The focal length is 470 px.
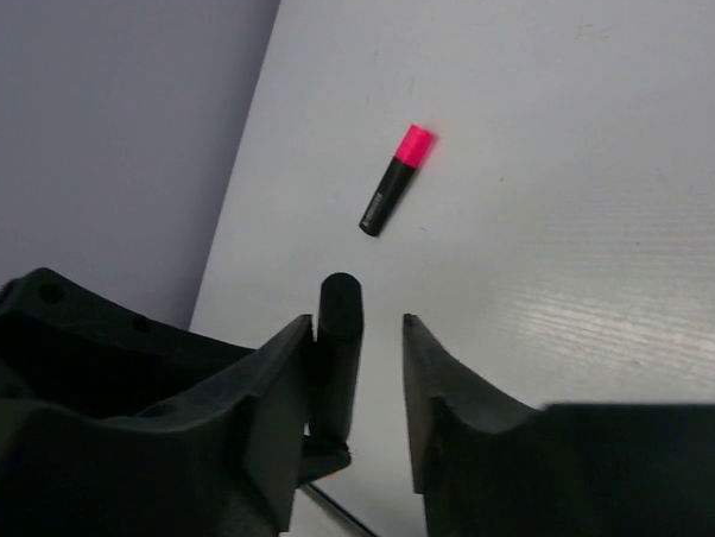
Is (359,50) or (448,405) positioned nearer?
(448,405)

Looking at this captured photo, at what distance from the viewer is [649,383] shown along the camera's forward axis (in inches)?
9.27

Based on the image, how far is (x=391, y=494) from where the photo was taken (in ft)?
1.140

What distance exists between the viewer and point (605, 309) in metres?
0.262

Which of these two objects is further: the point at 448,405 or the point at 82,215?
the point at 82,215

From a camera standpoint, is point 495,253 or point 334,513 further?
point 334,513

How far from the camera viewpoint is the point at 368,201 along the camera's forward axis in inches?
17.86

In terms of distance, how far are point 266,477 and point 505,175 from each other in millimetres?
300

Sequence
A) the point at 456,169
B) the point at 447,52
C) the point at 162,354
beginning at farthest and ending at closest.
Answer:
1. the point at 447,52
2. the point at 456,169
3. the point at 162,354

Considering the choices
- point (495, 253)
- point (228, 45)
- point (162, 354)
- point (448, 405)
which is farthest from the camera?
point (228, 45)

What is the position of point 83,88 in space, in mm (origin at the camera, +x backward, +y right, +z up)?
(-651, -378, 249)

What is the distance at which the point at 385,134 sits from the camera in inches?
18.07

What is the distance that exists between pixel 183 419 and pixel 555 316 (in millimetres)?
261

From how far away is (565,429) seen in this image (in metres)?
0.032

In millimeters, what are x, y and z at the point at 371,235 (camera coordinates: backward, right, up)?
(-428, 13, 30)

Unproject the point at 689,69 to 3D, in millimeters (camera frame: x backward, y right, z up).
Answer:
(-257, 190, 114)

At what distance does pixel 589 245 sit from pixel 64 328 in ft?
0.886

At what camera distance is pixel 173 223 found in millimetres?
737

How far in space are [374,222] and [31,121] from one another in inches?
19.99

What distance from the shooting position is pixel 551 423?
3.3 centimetres

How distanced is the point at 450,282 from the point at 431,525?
0.288 meters

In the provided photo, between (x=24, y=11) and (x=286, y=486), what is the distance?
0.750 m

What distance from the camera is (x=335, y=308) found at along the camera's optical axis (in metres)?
0.128
